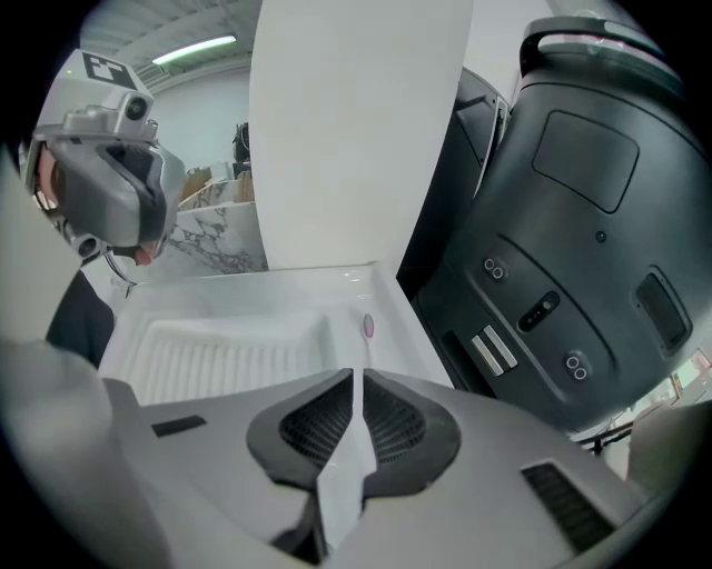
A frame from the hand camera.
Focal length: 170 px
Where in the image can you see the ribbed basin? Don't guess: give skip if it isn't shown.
(221, 349)
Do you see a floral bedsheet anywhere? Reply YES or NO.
NO
